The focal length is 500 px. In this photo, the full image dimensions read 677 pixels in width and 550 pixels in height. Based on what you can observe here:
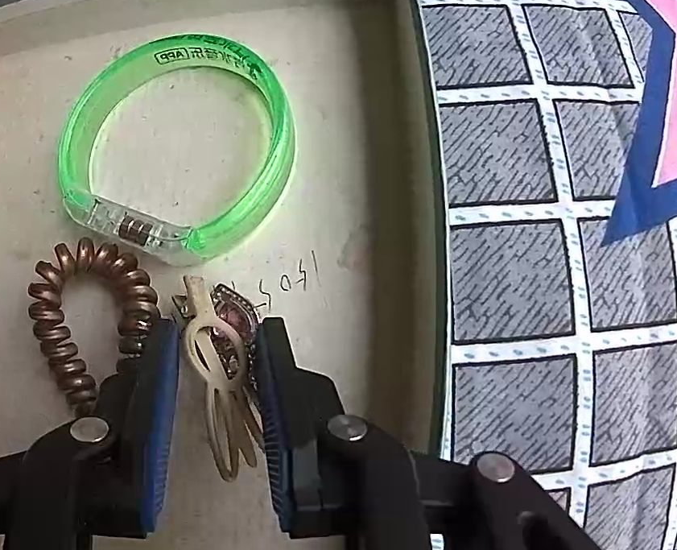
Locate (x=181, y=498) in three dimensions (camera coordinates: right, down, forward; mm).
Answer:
(-43, 68, 133)

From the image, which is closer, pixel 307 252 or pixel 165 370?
pixel 165 370

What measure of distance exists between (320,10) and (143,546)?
0.614ft

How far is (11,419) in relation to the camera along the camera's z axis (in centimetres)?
13.9

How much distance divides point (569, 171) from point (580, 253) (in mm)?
26

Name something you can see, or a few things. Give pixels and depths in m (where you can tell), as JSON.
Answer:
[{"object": "tray wall", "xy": [422, 176]}, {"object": "beige hair clip", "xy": [223, 389], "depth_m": 0.124}]

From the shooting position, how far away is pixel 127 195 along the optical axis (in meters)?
0.148

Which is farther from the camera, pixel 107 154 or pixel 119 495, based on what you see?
pixel 107 154

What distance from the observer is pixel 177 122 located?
15.1 centimetres

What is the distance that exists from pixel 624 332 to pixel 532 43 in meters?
0.099

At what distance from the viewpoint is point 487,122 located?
148 millimetres

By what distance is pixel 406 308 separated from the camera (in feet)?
0.448

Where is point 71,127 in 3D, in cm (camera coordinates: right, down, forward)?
(-8.5, -4.7, 13.8)

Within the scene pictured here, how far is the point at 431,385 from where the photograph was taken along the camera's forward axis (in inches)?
4.39

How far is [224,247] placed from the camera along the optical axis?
13.8 centimetres

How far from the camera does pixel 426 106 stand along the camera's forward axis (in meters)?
0.116

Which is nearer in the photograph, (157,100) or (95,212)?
(95,212)

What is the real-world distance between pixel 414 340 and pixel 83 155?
120 mm
